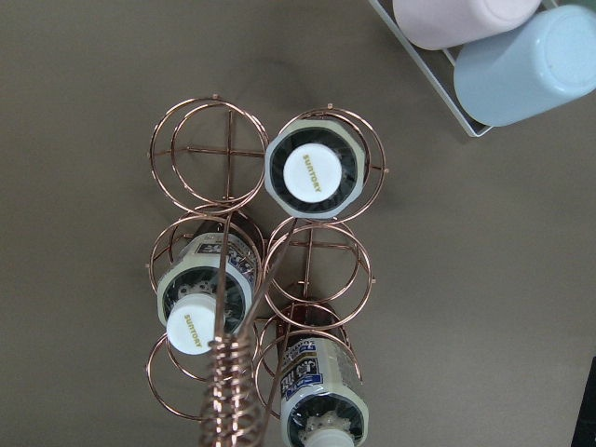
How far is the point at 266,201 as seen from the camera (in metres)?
0.45

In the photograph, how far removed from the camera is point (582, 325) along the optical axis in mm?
499

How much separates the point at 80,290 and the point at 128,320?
5.9cm

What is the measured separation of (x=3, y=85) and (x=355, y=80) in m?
0.34

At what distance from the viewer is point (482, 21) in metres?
0.28

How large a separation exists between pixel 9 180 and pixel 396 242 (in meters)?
0.40

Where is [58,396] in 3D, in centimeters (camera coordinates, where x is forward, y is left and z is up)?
(46.8, 26.1, -18.5)

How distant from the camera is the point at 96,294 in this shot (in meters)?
0.46

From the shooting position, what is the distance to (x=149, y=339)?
0.47m

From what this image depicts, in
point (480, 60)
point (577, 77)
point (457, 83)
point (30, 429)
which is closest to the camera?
point (577, 77)

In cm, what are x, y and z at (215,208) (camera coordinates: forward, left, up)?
(44.8, 8.6, 1.9)

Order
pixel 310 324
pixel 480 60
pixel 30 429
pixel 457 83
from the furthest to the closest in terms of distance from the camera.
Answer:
1. pixel 30 429
2. pixel 310 324
3. pixel 457 83
4. pixel 480 60

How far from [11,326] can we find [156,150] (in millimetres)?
242

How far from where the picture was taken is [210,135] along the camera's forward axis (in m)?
0.44

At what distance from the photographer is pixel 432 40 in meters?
0.31

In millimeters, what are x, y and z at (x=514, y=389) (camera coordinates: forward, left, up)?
(505, -252, -191)

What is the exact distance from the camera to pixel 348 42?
431 mm

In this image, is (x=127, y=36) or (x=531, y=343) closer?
(x=127, y=36)

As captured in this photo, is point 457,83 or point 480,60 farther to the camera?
point 457,83

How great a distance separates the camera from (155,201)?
44.5cm

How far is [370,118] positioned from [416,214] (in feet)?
0.37

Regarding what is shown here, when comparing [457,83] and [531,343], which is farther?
[531,343]

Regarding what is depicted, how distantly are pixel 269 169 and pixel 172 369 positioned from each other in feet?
0.95
